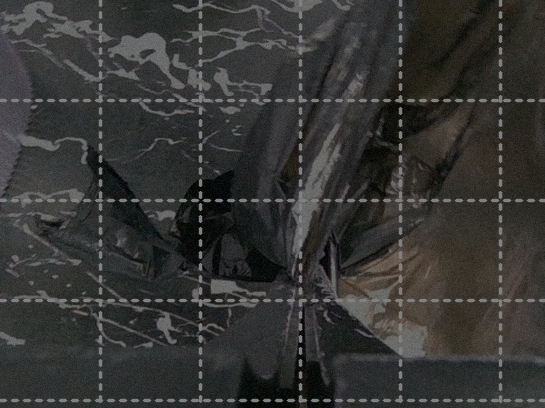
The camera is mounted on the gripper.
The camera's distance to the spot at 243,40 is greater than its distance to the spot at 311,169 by 25.2 centimetres.
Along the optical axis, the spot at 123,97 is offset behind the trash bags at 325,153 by 23.0 centimetres.
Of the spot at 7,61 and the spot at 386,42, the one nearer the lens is the spot at 386,42.
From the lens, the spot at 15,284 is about 31.7 centimetres away.
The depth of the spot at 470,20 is 14.9 centimetres.
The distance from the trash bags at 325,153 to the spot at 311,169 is 0.6 centimetres.
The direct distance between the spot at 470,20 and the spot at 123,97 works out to 26.8 centimetres.
